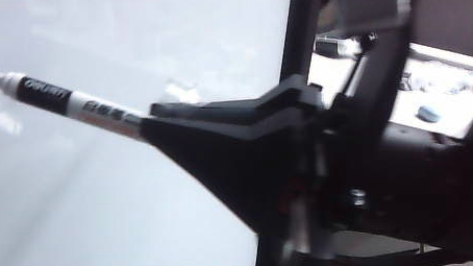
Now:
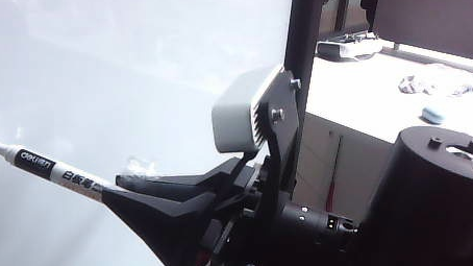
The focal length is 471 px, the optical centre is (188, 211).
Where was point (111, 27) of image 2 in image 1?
[112, 36]
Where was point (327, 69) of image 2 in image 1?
[325, 64]
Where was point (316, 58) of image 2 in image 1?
[314, 54]
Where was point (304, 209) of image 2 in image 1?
moved
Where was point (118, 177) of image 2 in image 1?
moved
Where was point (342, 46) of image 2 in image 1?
[340, 43]
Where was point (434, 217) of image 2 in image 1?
moved
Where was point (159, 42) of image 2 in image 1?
[158, 49]
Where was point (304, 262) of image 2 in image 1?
moved
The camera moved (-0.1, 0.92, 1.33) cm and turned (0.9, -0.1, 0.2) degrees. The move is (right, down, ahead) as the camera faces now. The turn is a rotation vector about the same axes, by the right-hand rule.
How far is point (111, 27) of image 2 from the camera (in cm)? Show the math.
In image 1: (112, 36)
Lens distortion: small
With the camera's turn undone = (112, 36) rotated by (-0.9, 0.1, -0.2) degrees = (113, 45)
Shift in y = 45 - 27 = 18 px
Pixels from centre = 45 - 211 = -166 px
Depth = (focal length * move down - pixels from centre * move ahead) / shift = (471 * 0.92 - (-166) * 1.33) / 18 = (433.32 - (-220.78)) / 18 = 654.1 / 18 = 36.3 cm
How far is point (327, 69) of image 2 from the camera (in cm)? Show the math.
In image 1: (325, 64)
Lens distortion: small
With the camera's turn undone = (325, 64) rotated by (-0.9, 0.1, -0.2) degrees = (325, 72)
Shift in y = 72 - 69 = 3 px, too small to triangulate
Depth by eye ~ 146.7 cm
